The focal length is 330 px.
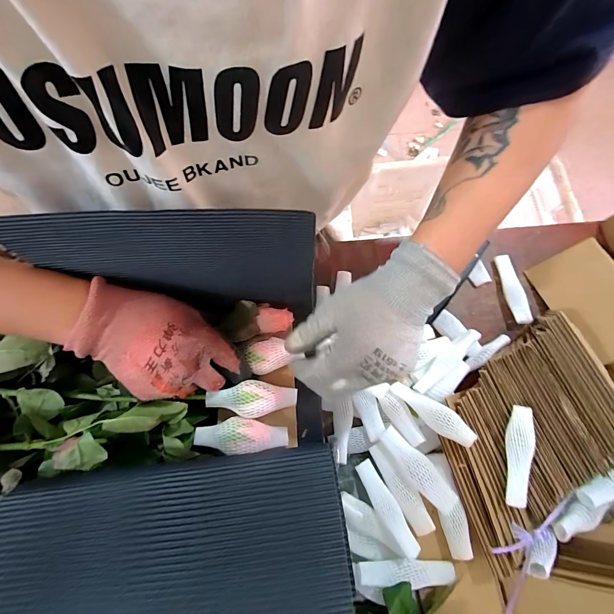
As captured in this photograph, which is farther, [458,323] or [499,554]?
[458,323]

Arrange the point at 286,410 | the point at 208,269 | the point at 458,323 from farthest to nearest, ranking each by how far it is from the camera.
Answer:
1. the point at 458,323
2. the point at 286,410
3. the point at 208,269

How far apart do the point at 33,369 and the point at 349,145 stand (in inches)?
13.82

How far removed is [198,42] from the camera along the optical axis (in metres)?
0.140

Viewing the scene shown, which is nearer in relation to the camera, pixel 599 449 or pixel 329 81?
pixel 329 81

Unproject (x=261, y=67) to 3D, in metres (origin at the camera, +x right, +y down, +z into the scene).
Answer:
(-0.021, -0.111, 0.152)

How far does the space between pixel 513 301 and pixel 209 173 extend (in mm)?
398

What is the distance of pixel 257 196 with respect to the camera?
24.7 centimetres

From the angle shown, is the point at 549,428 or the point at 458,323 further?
the point at 458,323

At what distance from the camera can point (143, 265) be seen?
27.5cm

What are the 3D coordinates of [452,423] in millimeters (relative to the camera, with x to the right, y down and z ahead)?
(143, 114, 321)

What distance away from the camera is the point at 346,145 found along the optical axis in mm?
230

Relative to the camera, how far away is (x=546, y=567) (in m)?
0.292

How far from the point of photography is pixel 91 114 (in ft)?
0.539

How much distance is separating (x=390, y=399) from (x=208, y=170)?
0.934ft

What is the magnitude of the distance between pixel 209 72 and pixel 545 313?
0.454 m

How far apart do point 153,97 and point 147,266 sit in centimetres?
14.5

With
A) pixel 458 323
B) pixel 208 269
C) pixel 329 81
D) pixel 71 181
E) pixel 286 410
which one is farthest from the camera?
pixel 458 323

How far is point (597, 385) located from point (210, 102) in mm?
428

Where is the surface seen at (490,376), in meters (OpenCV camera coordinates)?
(0.195, 0.073, 0.348)

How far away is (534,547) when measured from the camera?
0.962 feet

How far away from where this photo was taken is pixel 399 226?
1.292 meters

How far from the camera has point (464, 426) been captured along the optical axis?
0.316m
